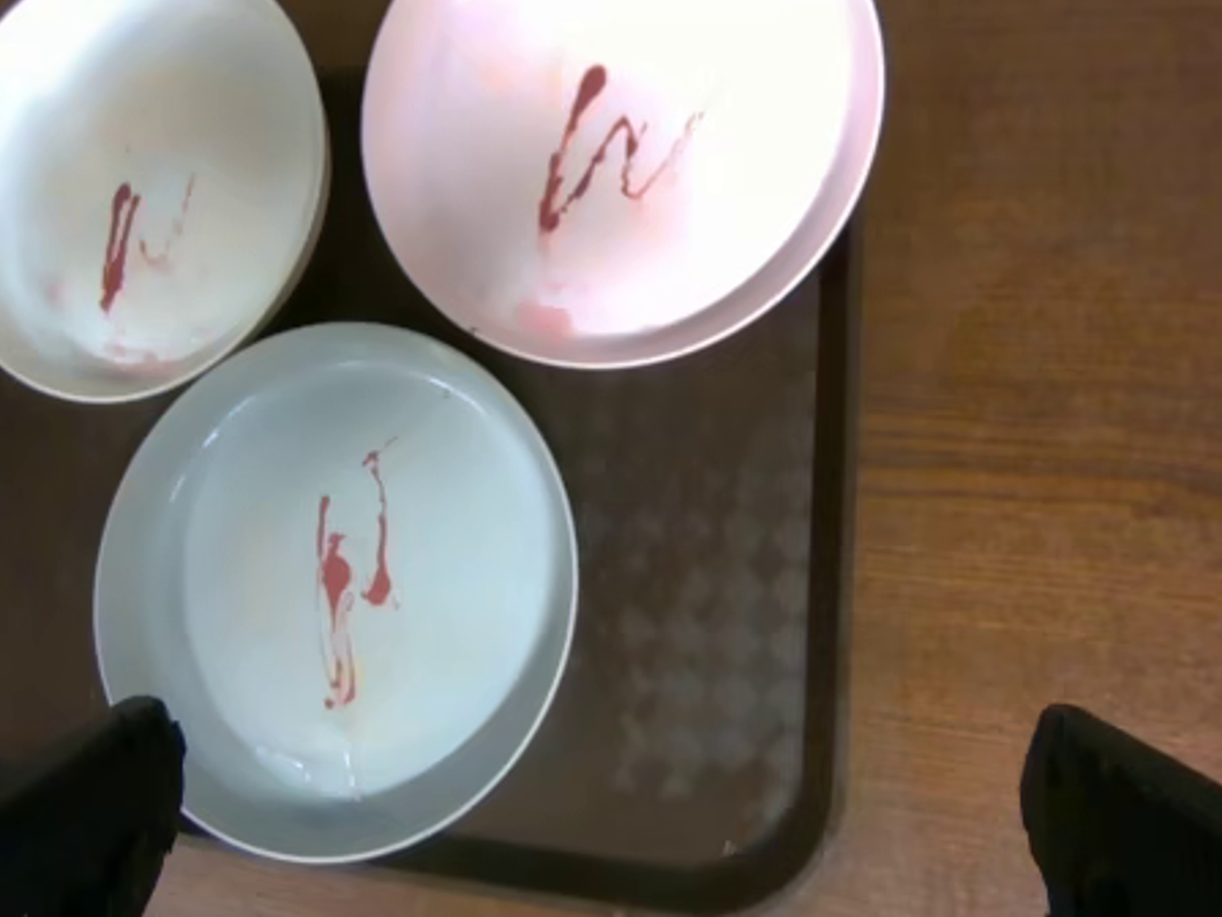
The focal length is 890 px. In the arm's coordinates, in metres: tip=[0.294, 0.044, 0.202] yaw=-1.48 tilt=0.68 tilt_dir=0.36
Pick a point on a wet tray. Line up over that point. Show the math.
Wet tray: at (656, 809)
Spot straight below the gripper: (731, 663)
Error right in the picture: about -0.025 m
Error up in the picture: about -0.047 m
Picture right, in the arm's axes = (cos(yaw), sin(yaw)) = (cos(-1.48), sin(-1.48)) = (0.091, -0.996)
Picture up, in the arm's axes = (-sin(yaw), cos(yaw)) = (0.996, 0.091)
Move = error right * picture right + error up * picture up = -0.025 * (0.091, -0.996) + (-0.047) * (0.996, 0.091) = (-0.049, 0.021) m
Goal = tip + move = (0.294, 0.044) + (-0.049, 0.021) = (0.245, 0.065) m
Distance to move = sqrt((-0.049)^2 + 0.021^2) = 0.053 m
Lined up to begin with (within 0.02 m)? 0.053 >= 0.02, so no
